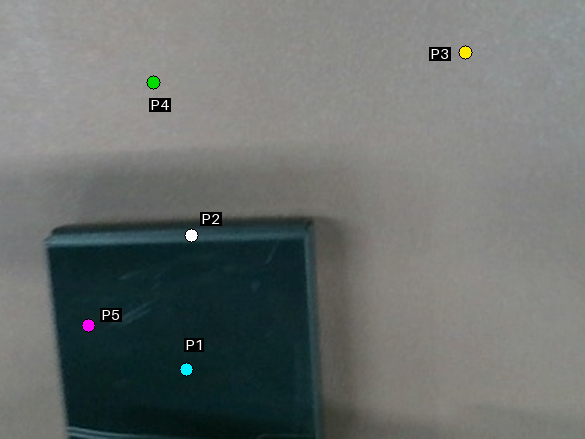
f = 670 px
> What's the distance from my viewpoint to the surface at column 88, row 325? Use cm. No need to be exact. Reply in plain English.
Maybe 17 centimeters.
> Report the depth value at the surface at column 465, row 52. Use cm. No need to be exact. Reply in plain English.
Somewhere near 16 centimeters.
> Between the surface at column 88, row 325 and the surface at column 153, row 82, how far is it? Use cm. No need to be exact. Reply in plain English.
7 centimeters or so.
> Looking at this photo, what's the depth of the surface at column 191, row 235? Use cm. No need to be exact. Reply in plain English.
Estimated at 16 centimeters.
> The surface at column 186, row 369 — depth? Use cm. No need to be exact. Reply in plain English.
17 centimeters, roughly.
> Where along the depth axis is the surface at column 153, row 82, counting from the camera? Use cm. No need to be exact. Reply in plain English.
Around 18 centimeters.
